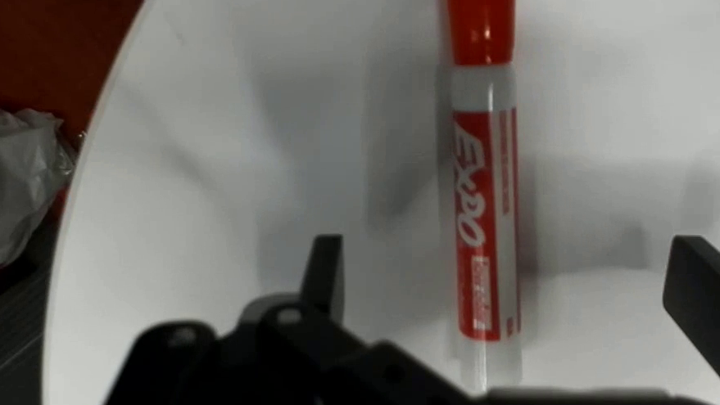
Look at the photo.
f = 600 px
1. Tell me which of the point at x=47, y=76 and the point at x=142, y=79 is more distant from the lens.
I'd go with the point at x=47, y=76.
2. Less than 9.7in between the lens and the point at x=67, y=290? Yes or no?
yes
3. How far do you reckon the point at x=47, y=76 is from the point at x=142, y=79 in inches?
Close to 32.6in.
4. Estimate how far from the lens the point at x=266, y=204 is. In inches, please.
7.1in from the camera.
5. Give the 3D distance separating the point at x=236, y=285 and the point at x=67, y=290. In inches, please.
Straight line: 1.9in.
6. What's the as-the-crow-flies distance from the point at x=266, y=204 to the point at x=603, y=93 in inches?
Roughly 4.1in in a straight line.
